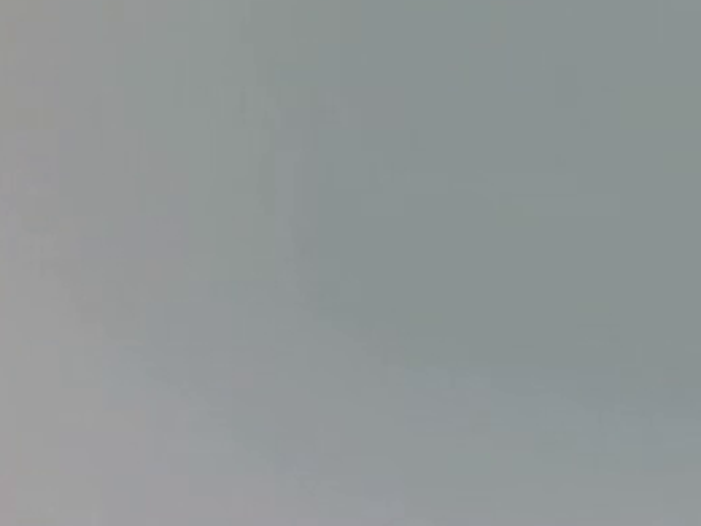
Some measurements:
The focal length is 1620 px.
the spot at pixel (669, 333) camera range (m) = 0.59
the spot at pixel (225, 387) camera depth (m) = 0.69
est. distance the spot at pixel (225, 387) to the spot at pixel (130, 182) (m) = 0.11
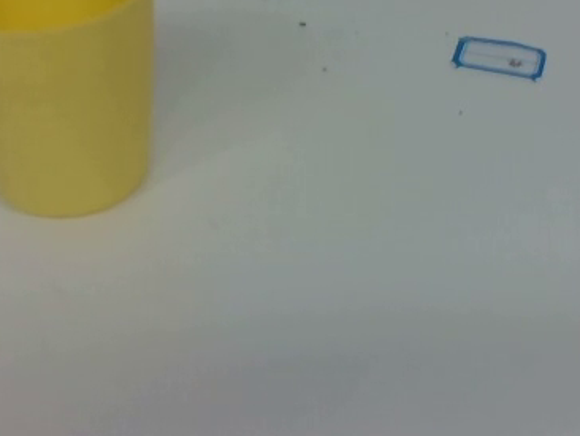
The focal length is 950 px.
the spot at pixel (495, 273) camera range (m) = 0.32
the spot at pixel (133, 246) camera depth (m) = 0.33
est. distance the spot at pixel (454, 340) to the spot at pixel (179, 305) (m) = 0.09
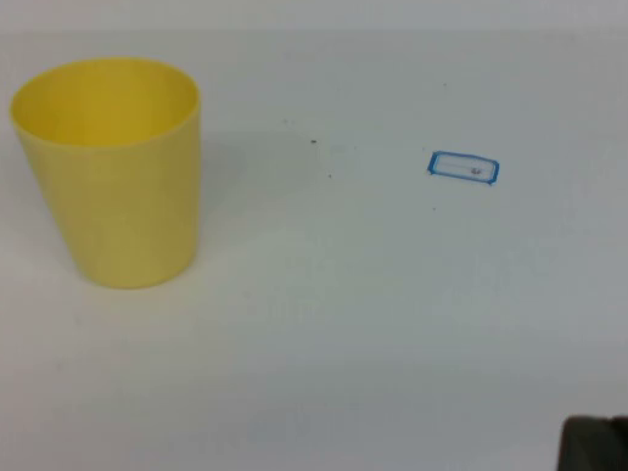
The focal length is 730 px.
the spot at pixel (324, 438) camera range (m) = 0.28
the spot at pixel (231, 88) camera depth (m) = 0.48
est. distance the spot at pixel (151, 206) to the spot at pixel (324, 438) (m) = 0.12
